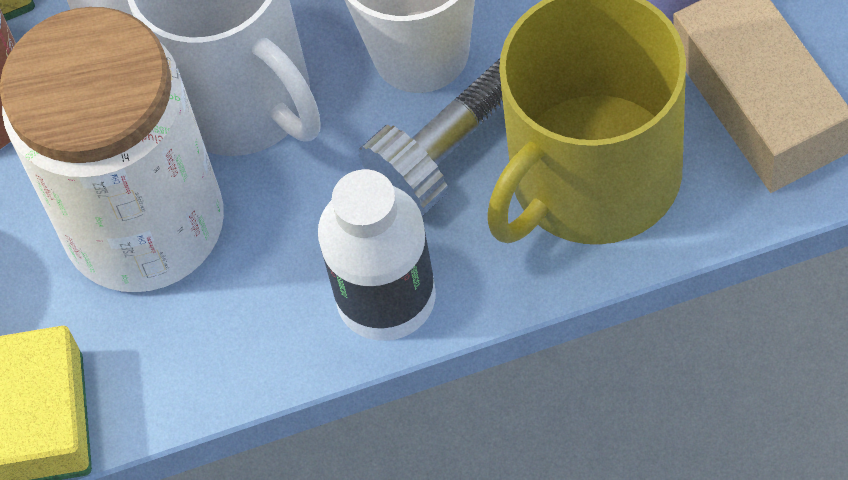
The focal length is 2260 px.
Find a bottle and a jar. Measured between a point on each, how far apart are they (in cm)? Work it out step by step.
Bottle: pixel (377, 257), depth ≈ 108.2 cm
Jar: pixel (112, 148), depth ≈ 105.1 cm
Gap across the image ≈ 13.3 cm
Depth gap = 108.2 − 105.1 = 3.1 cm
Total distance = √(gap across the image² + depth gap²) = √(13.3² + 3.1²) = 13.7 cm
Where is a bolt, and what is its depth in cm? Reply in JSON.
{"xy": [432, 142], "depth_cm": 116.5}
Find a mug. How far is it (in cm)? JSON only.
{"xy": [237, 69], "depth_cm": 113.7}
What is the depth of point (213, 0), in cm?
121.1
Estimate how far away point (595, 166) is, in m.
1.094
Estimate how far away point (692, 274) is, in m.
1.155
